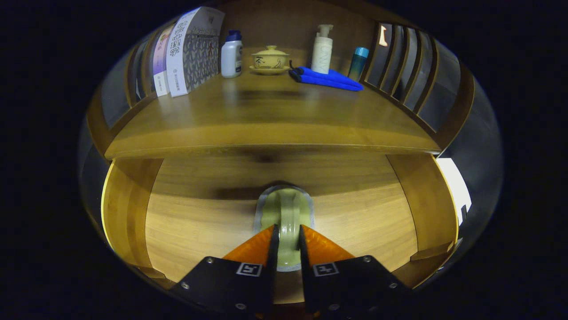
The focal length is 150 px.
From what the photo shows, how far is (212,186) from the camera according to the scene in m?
0.194

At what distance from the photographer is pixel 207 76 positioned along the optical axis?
20.2 centimetres

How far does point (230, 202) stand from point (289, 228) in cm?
9.8

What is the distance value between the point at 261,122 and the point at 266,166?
0.364 feet

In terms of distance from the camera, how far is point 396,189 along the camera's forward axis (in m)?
0.228

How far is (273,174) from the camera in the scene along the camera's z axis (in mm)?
220

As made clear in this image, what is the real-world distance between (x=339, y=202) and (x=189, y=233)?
225 mm

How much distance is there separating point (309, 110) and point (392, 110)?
202mm

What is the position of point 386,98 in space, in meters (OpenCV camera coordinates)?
(0.250, -0.196, 0.266)

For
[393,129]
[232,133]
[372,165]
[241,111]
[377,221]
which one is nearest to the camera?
[232,133]

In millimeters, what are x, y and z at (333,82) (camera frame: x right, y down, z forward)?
(87, -180, 224)

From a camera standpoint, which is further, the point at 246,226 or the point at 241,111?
the point at 246,226

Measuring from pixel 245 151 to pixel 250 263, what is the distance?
0.306ft

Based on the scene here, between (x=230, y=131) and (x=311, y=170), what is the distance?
6.09 inches

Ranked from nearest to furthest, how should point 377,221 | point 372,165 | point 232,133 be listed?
1. point 232,133
2. point 377,221
3. point 372,165

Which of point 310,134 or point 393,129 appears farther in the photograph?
point 393,129

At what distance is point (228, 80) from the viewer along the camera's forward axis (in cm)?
21.3

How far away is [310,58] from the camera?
283mm

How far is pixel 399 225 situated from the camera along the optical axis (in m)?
0.179

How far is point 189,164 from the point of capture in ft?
0.694

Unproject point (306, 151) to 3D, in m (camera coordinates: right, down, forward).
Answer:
(0.015, -0.014, 0.119)

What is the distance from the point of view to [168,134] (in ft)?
0.353

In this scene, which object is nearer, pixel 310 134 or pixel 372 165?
pixel 310 134
